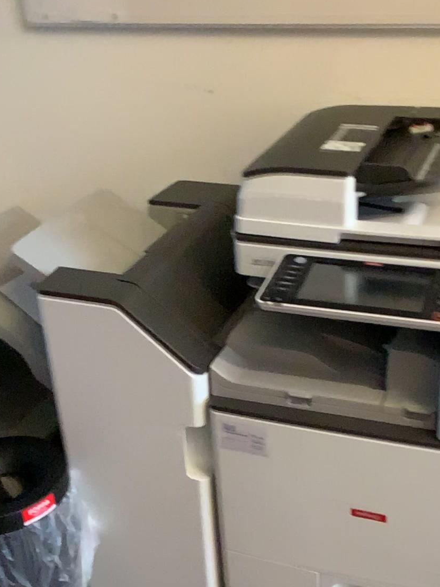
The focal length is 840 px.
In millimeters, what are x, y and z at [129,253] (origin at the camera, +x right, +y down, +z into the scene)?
(-182, -80, 1704)

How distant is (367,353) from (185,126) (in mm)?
806

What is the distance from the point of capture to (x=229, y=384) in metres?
1.47

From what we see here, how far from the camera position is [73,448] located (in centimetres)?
166

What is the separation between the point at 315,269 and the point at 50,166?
99 cm

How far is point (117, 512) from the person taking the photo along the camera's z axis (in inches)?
65.6

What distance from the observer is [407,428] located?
1354mm

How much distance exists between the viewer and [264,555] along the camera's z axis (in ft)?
5.15

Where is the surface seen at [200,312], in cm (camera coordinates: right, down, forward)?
(-4, 4, 156)

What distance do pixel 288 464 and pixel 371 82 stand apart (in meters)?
0.85

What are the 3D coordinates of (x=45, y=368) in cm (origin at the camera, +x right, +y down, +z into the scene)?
(-35, 15, 169)

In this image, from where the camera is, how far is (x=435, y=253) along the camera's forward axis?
1371 mm

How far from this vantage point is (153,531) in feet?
5.44

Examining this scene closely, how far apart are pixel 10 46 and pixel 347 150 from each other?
990 millimetres

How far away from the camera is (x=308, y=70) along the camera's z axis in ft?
6.03

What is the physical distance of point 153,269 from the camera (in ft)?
5.14
